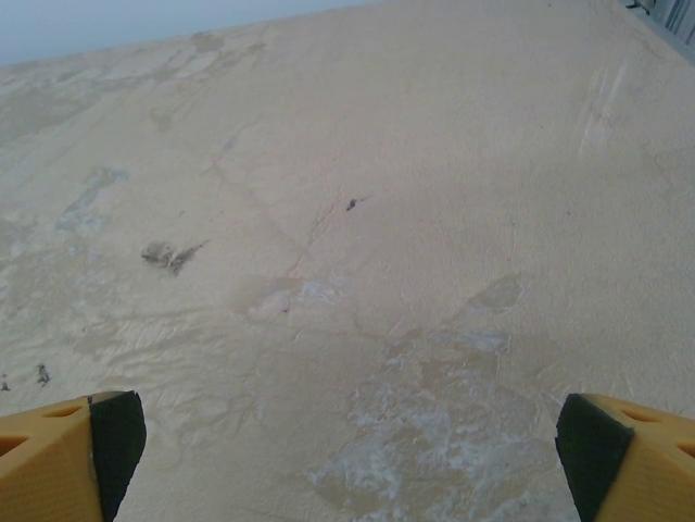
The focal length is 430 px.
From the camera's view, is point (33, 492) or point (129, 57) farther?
point (129, 57)

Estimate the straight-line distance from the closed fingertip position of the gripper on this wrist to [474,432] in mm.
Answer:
77

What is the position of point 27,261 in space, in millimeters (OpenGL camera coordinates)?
(-175, -2, -233)

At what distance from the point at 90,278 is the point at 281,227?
102 mm

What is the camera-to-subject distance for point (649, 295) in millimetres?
173

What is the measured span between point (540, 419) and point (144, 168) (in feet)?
0.850

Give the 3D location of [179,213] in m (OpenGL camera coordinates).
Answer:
(-0.093, 0.025, -0.241)

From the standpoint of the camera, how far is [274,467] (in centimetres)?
15.2

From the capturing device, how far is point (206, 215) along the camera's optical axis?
0.777 ft

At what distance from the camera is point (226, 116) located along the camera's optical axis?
0.974 feet

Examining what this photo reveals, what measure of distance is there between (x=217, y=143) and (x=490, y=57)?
19.9 centimetres

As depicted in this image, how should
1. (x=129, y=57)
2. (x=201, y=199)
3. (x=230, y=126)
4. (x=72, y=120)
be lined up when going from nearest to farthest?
1. (x=201, y=199)
2. (x=230, y=126)
3. (x=72, y=120)
4. (x=129, y=57)

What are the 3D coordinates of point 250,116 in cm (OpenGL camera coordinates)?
(-6.5, 9.7, -29.3)

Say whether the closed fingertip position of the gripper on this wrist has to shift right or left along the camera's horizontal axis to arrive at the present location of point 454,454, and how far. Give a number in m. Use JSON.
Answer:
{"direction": "right", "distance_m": 0.037}

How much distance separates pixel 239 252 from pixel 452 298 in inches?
4.21

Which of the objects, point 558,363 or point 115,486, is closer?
point 115,486

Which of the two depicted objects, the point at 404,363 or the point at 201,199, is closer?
the point at 404,363

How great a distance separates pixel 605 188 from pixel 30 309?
0.293 metres

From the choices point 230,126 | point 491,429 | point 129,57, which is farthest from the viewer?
point 129,57

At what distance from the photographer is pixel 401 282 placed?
0.193 metres

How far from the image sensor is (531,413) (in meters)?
0.152

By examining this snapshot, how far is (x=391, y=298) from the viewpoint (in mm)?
189

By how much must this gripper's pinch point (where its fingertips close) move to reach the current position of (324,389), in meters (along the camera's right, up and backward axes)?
(-0.009, -0.017, -0.073)

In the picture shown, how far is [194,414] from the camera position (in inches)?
6.59

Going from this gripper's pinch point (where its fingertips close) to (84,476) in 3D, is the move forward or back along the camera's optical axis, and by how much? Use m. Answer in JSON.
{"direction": "back", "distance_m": 0.017}

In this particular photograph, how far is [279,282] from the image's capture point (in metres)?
0.202

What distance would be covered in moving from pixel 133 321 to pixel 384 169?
0.497 feet
